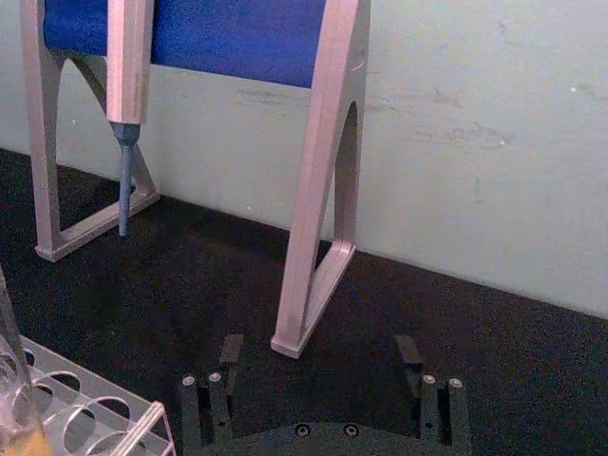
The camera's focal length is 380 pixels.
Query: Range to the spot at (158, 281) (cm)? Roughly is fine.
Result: Close to 38 cm.
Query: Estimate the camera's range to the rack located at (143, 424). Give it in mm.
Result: About 187 mm from the camera.
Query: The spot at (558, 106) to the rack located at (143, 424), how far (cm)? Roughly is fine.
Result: That's roughly 37 cm.
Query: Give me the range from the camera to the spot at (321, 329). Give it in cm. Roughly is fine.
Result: That's 33 cm.
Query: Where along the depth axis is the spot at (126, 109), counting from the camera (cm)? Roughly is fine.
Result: It's 28 cm away.
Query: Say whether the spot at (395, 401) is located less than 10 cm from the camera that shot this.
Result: No.
